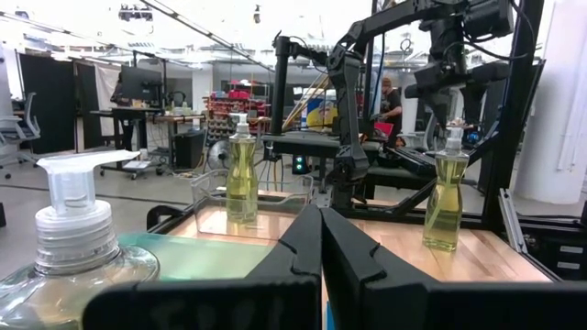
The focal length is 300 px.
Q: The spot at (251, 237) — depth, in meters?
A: ~0.501 meters
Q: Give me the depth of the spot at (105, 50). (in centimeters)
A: ~460.6 centimeters
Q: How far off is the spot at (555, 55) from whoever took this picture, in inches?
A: ~127.9 inches
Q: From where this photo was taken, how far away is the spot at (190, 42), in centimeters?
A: ~454.2 centimeters
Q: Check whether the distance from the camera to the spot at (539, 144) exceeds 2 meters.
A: Yep
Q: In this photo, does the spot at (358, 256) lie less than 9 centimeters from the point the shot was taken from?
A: Yep
